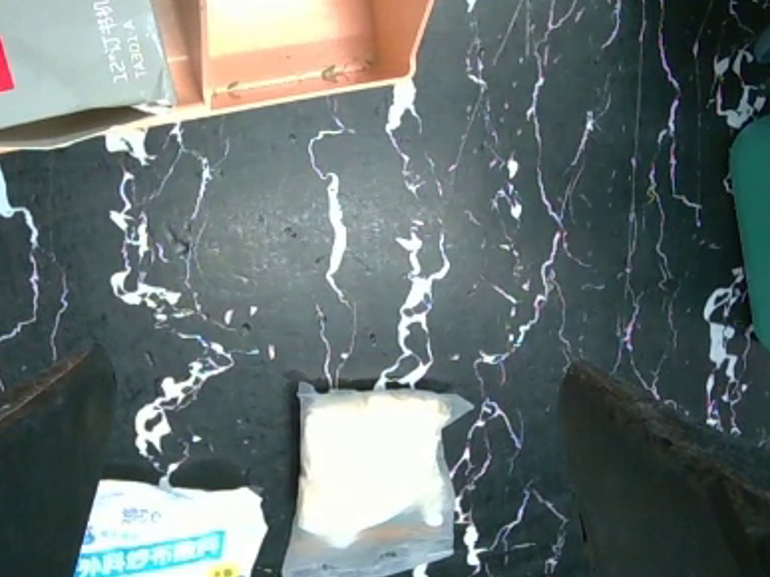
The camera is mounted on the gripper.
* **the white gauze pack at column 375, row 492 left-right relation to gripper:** right
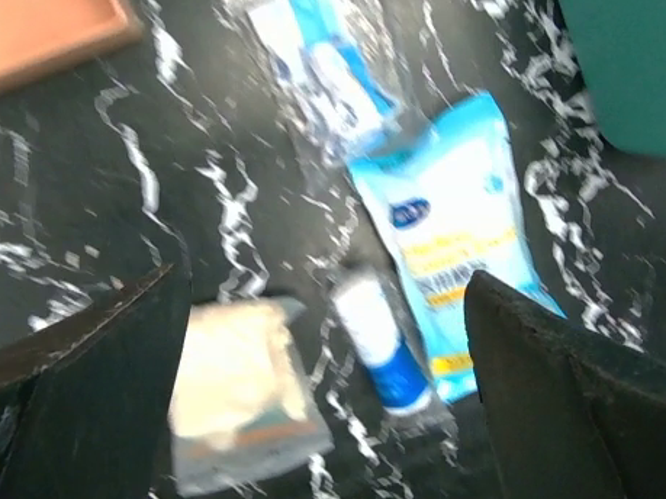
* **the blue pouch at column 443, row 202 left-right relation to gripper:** right
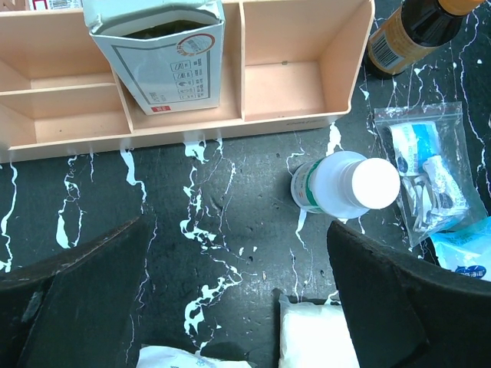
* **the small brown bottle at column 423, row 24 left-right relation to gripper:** right
